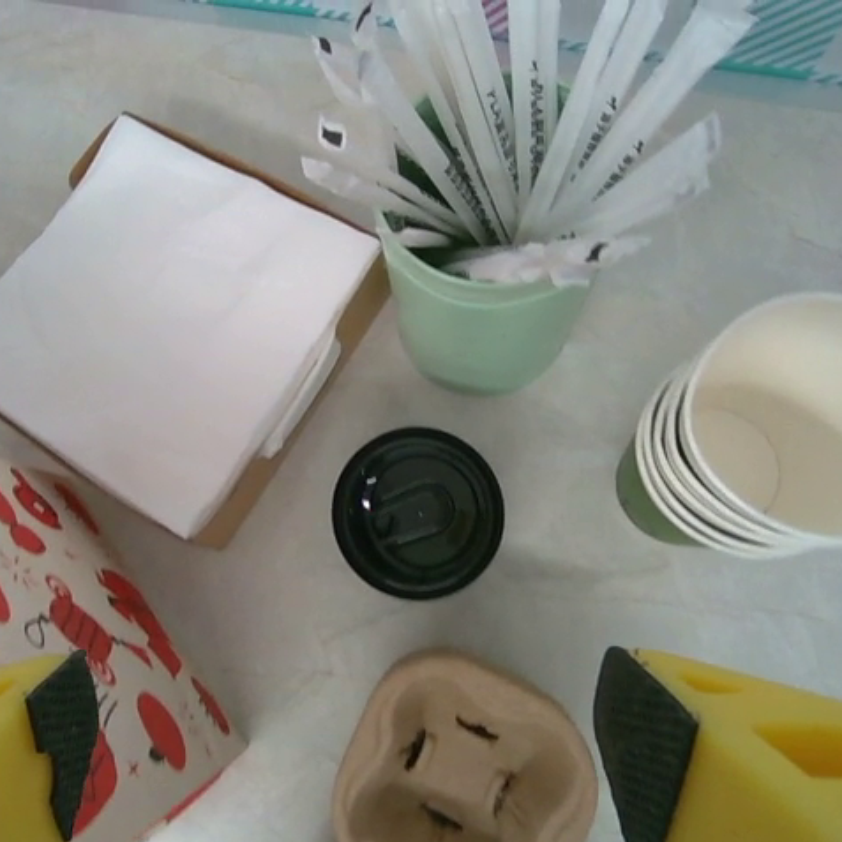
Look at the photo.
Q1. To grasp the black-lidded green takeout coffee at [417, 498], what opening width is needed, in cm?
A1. About 8.9 cm.

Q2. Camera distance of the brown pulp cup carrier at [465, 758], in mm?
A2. About 338 mm.

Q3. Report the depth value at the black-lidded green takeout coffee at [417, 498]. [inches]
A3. About 14.8 in.

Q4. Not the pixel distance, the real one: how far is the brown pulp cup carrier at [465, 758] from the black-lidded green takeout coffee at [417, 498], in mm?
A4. About 131 mm.

